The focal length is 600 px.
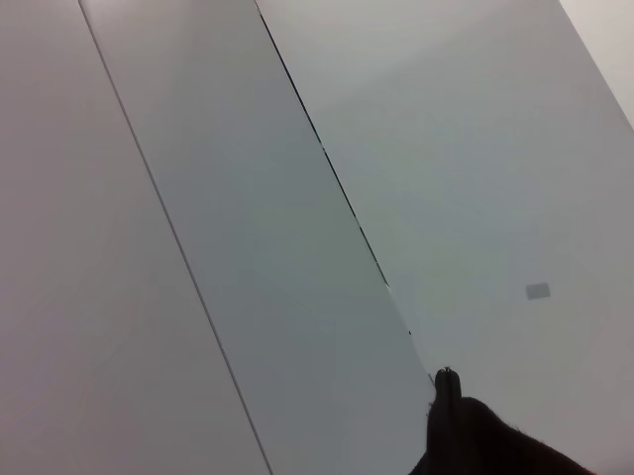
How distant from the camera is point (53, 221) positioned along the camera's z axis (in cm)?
53.9

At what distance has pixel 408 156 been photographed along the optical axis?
3.136 ft

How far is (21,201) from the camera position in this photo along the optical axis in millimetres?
522

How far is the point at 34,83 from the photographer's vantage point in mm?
596

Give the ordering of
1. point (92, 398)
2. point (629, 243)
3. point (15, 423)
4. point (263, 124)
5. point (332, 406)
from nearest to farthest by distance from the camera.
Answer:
point (15, 423) → point (92, 398) → point (332, 406) → point (629, 243) → point (263, 124)

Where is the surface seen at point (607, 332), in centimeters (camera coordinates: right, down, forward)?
(40.5, 12.5, 83.1)

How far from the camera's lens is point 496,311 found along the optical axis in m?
0.90

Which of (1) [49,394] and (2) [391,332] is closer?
(1) [49,394]

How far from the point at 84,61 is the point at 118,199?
174 mm

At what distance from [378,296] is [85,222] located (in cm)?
50.6

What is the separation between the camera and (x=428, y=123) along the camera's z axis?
93.9 cm

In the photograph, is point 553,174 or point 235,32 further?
point 235,32

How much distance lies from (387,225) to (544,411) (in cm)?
35.8

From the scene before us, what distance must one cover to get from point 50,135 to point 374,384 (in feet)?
1.68

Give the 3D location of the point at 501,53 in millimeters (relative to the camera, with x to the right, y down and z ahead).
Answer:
(278, -272, 884)

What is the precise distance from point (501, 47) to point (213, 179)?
0.47 metres

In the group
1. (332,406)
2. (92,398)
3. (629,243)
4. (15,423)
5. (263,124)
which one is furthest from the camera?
(263,124)

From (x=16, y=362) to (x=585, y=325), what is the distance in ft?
2.35

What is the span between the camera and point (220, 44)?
3.033 ft

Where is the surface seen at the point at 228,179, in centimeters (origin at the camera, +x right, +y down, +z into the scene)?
(-10.6, -7.9, 77.8)

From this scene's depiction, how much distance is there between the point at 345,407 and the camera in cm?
75.1

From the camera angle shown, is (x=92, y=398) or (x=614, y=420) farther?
(x=614, y=420)

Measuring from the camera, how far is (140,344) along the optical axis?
55.0 centimetres
